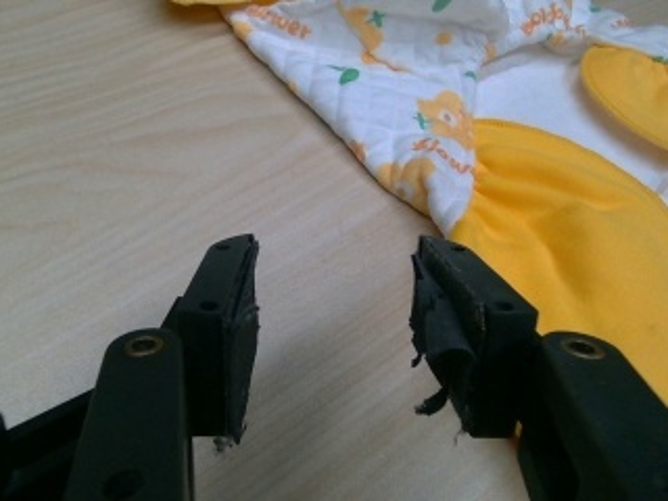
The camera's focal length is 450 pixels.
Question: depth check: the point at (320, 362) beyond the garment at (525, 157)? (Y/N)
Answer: N

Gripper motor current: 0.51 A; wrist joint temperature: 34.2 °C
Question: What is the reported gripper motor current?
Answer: The reported gripper motor current is 0.51 A.

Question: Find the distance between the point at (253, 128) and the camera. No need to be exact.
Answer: approx. 173 millimetres

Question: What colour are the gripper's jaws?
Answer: The gripper's jaws are black.

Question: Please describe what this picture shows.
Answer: The picture shows the two black jaws of an open gripper, with worn padding, above a pale wood-grain surface on which white patterned cloth and yellow fabric are lying.

